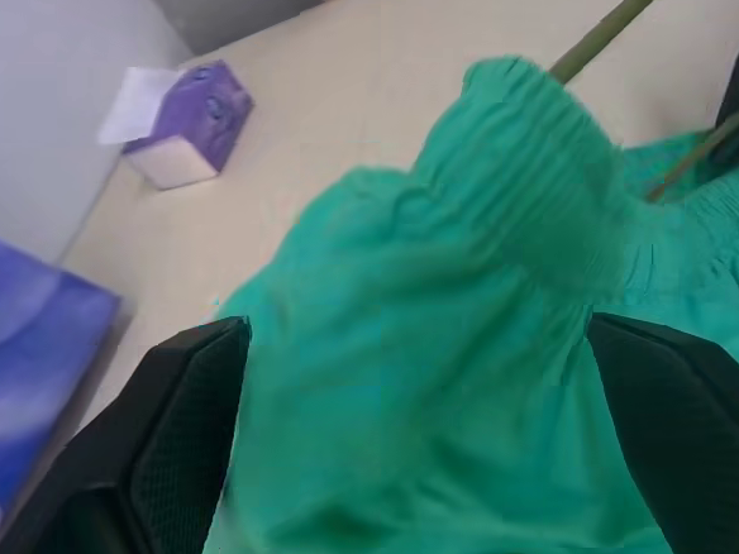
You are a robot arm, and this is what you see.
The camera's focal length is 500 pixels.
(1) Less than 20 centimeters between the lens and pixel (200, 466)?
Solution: yes
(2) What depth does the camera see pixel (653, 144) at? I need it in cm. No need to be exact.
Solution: 28 centimeters
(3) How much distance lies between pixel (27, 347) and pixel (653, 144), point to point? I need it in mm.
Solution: 425 millimeters
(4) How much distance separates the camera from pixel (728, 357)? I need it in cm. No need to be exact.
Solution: 7 centimeters
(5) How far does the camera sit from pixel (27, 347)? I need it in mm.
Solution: 350 millimeters
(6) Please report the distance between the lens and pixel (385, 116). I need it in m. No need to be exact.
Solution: 0.43 meters
